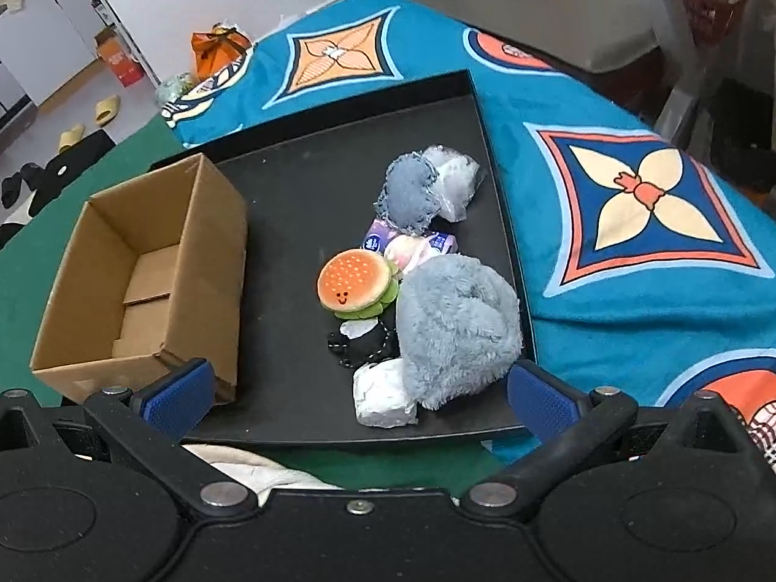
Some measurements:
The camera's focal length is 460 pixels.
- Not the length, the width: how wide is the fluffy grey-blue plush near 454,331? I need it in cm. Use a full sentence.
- The fluffy grey-blue plush near 454,331 is approximately 7.5 cm in width.
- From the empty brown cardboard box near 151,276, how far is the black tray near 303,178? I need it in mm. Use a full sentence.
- Taking depth into account, the empty brown cardboard box near 151,276 and the black tray near 303,178 are 192 mm apart.
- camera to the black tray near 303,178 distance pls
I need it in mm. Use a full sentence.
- From the viewpoint of this photo, the black tray near 303,178 is 467 mm away.
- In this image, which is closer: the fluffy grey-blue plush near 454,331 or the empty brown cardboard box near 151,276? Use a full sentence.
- Of the empty brown cardboard box near 151,276 and the fluffy grey-blue plush near 454,331, the one nearer the lens is the fluffy grey-blue plush.
